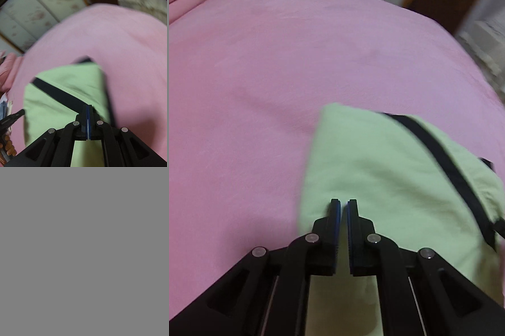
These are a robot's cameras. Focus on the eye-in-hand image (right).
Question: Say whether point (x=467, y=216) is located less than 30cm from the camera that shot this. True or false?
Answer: true

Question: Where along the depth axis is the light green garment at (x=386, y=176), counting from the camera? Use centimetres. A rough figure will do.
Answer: Approximately 13cm.

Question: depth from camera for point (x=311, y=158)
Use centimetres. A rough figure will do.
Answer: It's roughly 13cm from the lens.

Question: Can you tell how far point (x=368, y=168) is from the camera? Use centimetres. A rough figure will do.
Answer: About 13cm from the camera.

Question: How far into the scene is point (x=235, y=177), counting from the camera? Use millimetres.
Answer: Close to 112mm.

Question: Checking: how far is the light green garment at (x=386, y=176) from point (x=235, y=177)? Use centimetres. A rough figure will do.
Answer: My estimate is 11cm.

